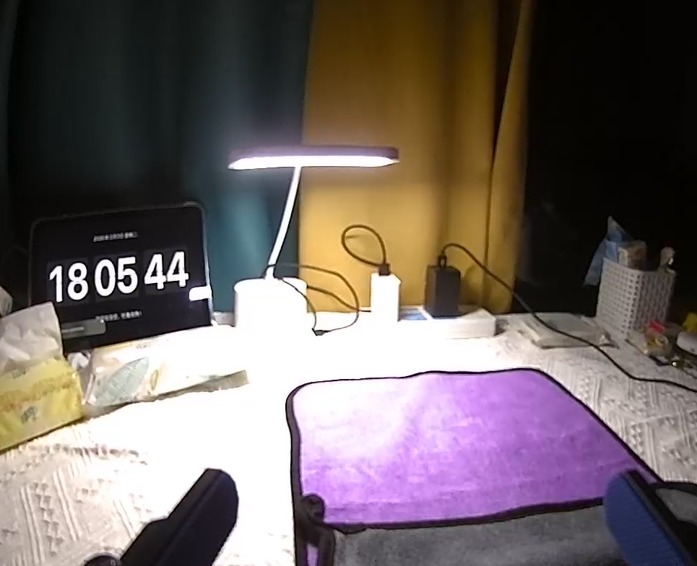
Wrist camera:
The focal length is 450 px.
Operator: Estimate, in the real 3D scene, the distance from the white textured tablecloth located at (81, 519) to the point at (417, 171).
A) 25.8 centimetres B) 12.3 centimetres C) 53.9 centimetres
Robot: C
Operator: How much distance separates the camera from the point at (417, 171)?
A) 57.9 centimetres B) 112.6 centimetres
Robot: A
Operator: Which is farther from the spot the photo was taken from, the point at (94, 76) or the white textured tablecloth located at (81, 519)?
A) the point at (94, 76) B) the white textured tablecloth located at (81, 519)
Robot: A
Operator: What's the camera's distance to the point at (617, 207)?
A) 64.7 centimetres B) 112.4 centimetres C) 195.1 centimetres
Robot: A
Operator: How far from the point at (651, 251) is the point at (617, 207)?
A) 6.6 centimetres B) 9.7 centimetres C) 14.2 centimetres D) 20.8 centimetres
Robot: B
